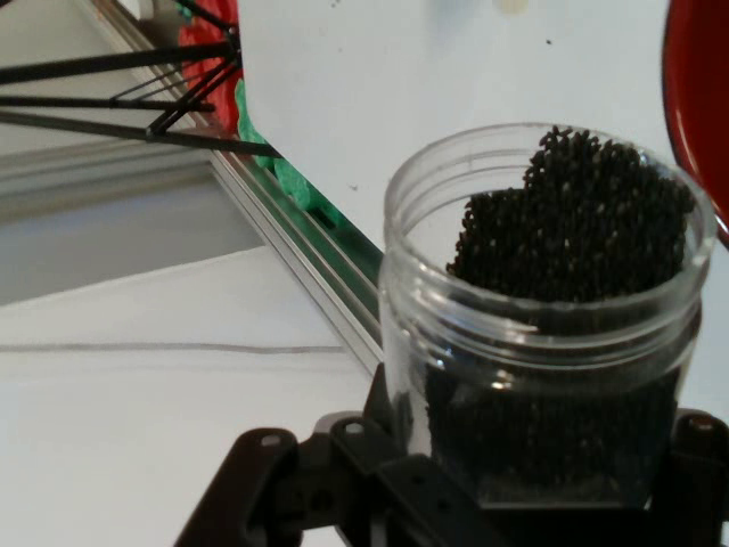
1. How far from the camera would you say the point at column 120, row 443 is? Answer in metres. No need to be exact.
0.69 m.
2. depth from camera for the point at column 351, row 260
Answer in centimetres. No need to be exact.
Somewhere near 85 cm.
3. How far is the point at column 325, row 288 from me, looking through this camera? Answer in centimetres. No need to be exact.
Close to 81 cm.
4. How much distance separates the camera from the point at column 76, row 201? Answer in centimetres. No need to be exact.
The camera is 107 cm from the point at column 76, row 201.
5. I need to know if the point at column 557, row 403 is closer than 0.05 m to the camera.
No
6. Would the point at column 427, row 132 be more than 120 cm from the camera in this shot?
No
